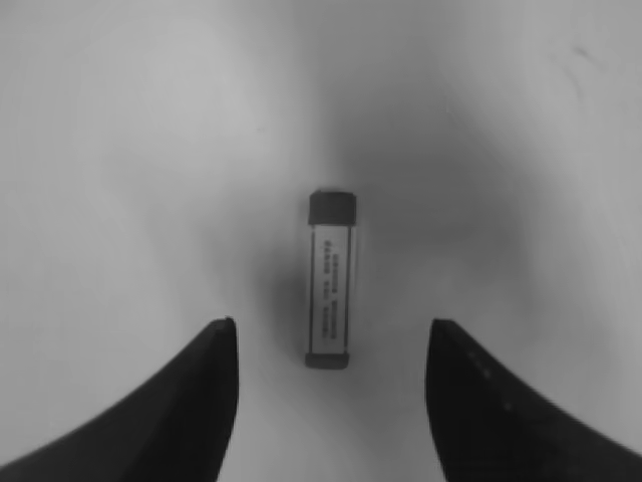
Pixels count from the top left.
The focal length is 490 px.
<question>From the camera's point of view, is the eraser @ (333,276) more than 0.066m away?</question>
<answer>Yes</answer>
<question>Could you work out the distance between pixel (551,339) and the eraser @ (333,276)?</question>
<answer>0.09m</answer>
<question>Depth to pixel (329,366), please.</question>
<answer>0.18m</answer>
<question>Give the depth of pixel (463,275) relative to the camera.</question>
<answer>0.18m</answer>
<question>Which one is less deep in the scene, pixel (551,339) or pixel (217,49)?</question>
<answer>Pixel (217,49)</answer>
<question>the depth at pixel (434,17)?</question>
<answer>0.16m</answer>
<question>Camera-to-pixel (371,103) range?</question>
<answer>0.16m</answer>
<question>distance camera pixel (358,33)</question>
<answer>0.16m</answer>
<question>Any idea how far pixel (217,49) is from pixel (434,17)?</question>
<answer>0.07m</answer>
